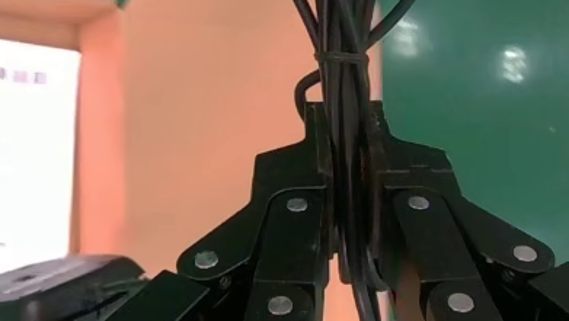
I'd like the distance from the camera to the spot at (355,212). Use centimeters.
14.2 centimeters
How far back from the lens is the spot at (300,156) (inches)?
5.4 inches
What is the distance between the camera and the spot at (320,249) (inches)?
4.2 inches
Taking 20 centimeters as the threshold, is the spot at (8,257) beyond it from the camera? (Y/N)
Y
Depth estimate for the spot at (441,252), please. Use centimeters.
10.0 centimeters
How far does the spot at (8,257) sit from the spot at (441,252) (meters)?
0.360 meters
